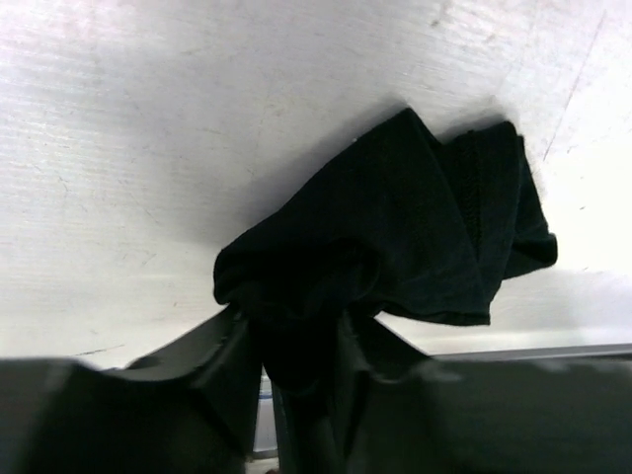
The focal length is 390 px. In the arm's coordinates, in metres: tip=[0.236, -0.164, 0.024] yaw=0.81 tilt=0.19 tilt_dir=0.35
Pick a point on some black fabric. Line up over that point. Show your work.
Black fabric: pixel (411, 226)
Spot straight below the gripper: (300, 286)
Error right in the image ≈ 0.034 m
Error up in the image ≈ 0.038 m
Image right, in the arm's axes = (cos(yaw), sin(yaw)) = (cos(0.81), sin(0.81)) = (0.689, 0.724)
Image up, in the arm's axes = (-sin(yaw), cos(yaw)) = (-0.724, 0.689)
Move = error right × image right + error up × image up = 0.034 × (0.689, 0.724) + 0.038 × (-0.724, 0.689) = (-0.004, 0.051) m
Target = tip + move = (0.236, -0.164) + (-0.004, 0.051) = (0.232, -0.113) m
Distance to move = √((-0.004)² + 0.051²) = 0.051 m
Lined up before moving (within 0.02 m)? 0.051 ≥ 0.02, so no
